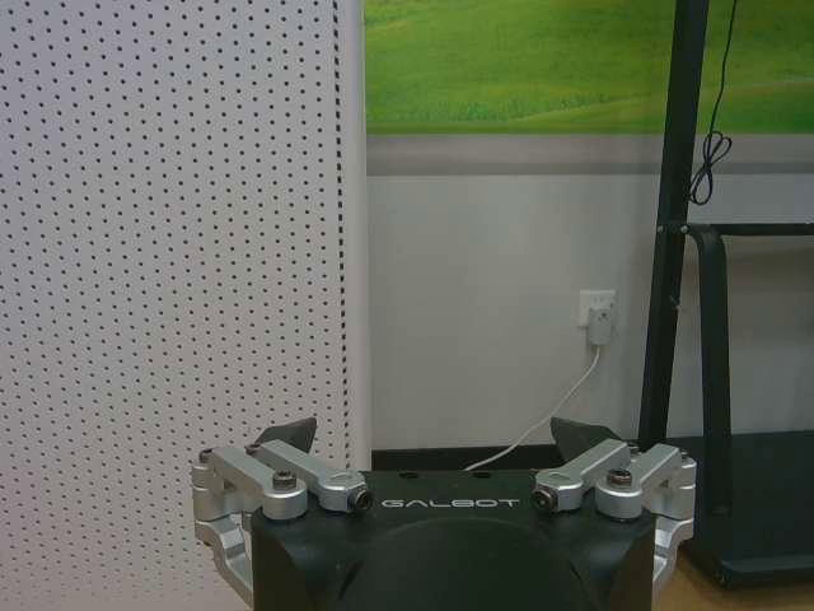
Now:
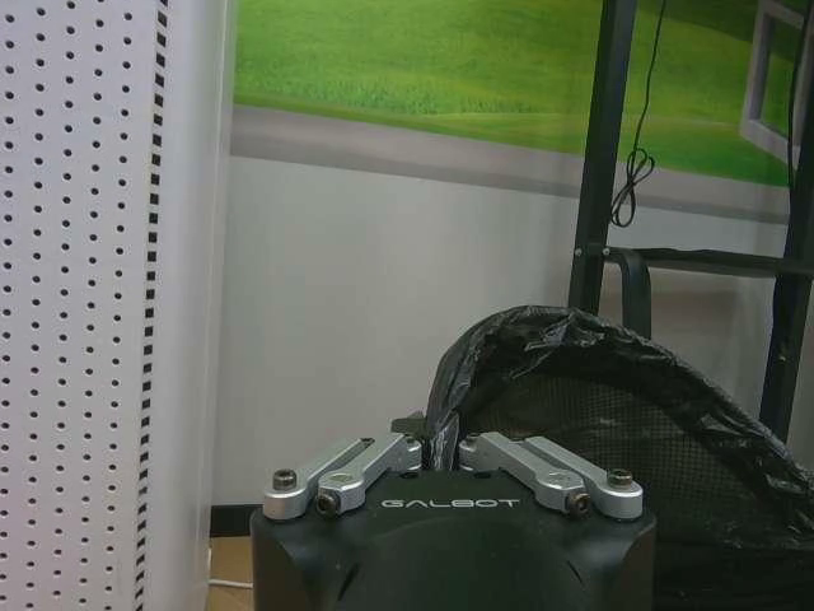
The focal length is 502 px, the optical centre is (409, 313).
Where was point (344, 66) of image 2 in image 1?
[441, 89]
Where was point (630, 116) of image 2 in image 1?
[711, 89]
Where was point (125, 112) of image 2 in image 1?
[322, 205]
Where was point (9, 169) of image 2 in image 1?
[262, 249]
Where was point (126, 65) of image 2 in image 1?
[321, 176]
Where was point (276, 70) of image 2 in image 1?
[387, 101]
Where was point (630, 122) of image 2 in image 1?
[711, 95]
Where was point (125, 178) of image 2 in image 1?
[325, 246]
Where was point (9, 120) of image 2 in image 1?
[261, 220]
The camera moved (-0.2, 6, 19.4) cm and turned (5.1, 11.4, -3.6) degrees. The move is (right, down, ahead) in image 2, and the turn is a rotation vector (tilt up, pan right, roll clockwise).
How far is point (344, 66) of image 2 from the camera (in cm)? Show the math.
In image 1: (441, 89)
Lens distortion: small
Corrected for the turn = (441, 89) rotated by (-5.1, -11.4, 3.6) degrees = (354, 139)
Parallax in y = 139 - 66 = 73 px
Pixels from centre = 139 - 313 = -174 px
Depth = (focal length * move down - pixels from centre * move ahead) / parallax = (502 * 6 - (-174) * 19.4) / 73 = (3012 - (-3375.6)) / 73 = 6387.6 / 73 = 87.5 cm
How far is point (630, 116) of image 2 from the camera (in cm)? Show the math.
In image 1: (711, 89)
Lens distortion: small
Corrected for the turn = (711, 89) rotated by (-5.1, -11.4, 3.6) degrees = (591, 172)
Parallax in y = 172 - 116 = 56 px
Pixels from centre = 172 - 313 = -141 px
Depth = (focal length * move down - pixels from centre * move ahead) / parallax = (502 * 6 - (-141) * 19.4) / 56 = (3012 - (-2735.4)) / 56 = 5747.4 / 56 = 102.6 cm
